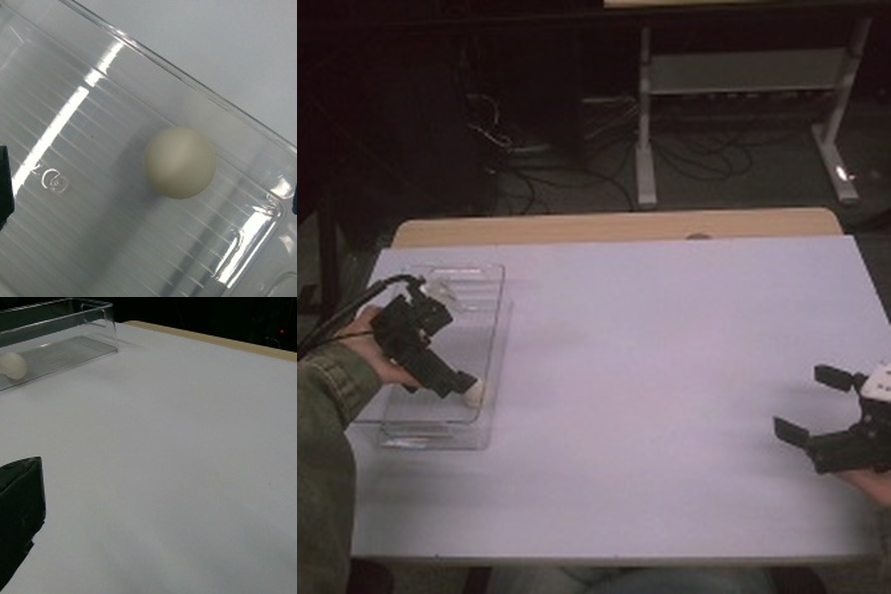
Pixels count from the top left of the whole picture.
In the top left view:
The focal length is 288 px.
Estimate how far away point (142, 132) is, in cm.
19.1
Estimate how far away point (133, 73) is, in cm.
19.7
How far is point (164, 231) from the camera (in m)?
0.18
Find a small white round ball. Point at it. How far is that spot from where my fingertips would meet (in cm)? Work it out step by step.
Where the fingertips would meet: at (153, 154), depth ≈ 11.2 cm
Small white round ball: at (180, 162), depth ≈ 15.3 cm
Ahead = object depth − fingertip depth = 15.3 − 11.2 = 4.1 cm
Right of the fingertips ≈ 1.9 cm
Down from the fingertips ≈ 0.7 cm
Distance = √(ahead² + right² + down²) = √(4.1² + 1.9² + 0.7²) = 4.6 cm
